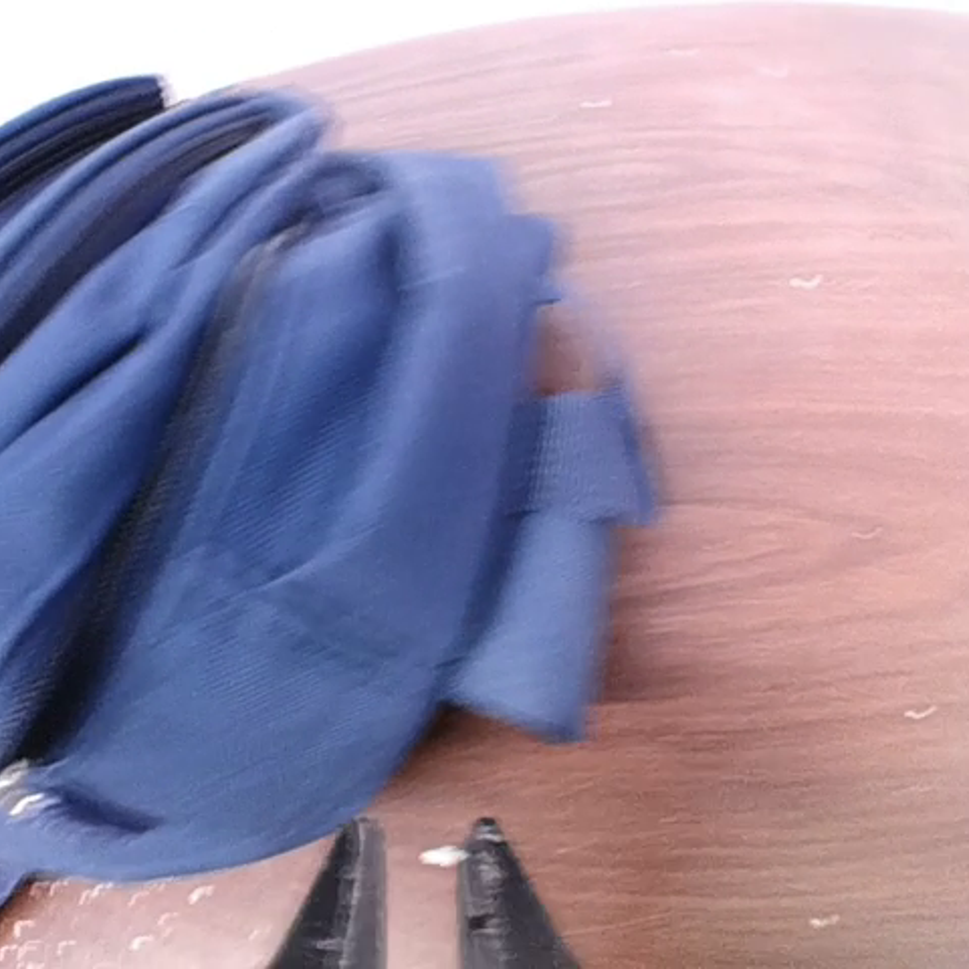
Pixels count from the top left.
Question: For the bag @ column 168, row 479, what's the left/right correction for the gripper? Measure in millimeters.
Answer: Maybe 39 mm left.

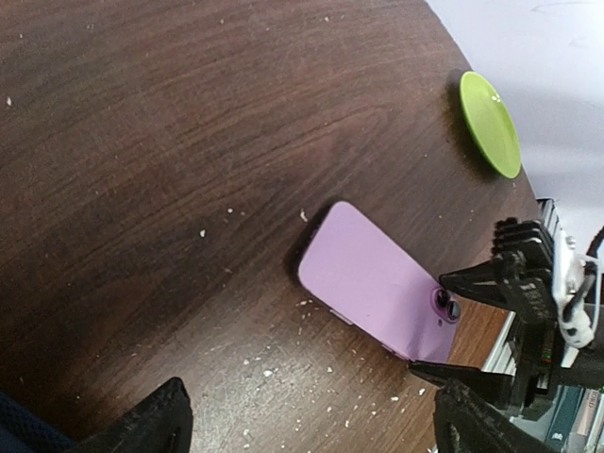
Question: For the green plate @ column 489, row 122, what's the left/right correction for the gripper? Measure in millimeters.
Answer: Maybe 234 mm right.

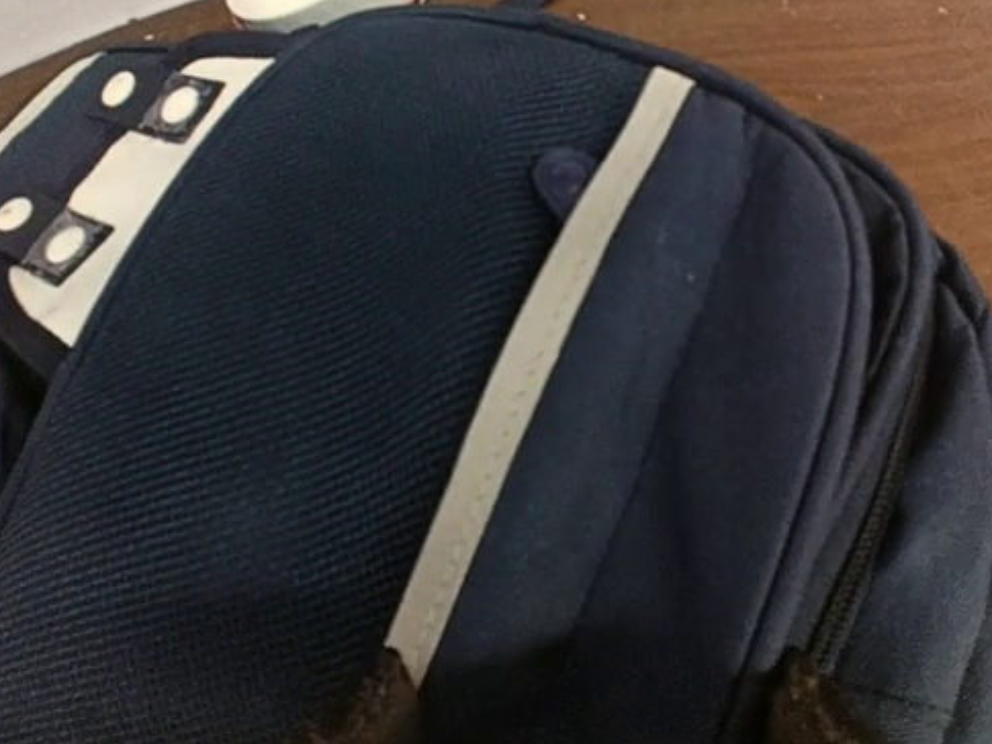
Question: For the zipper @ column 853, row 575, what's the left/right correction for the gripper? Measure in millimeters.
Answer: Maybe 41 mm right.

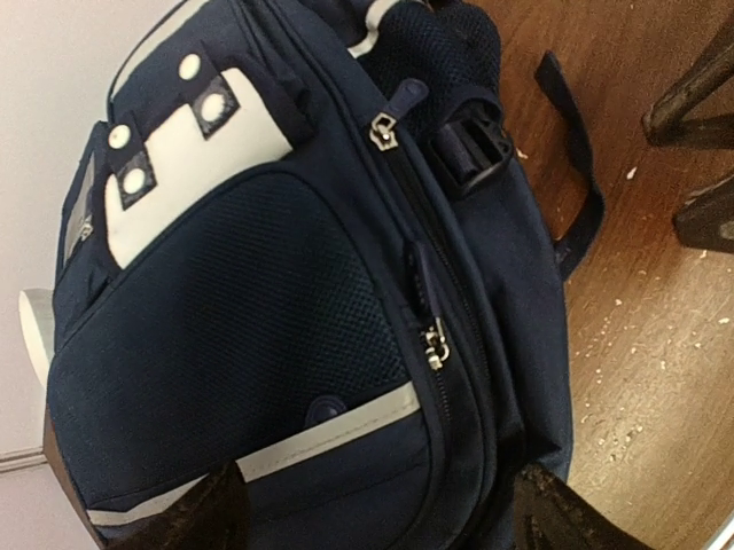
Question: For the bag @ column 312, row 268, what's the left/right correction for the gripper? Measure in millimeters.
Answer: Maybe 23 mm left.

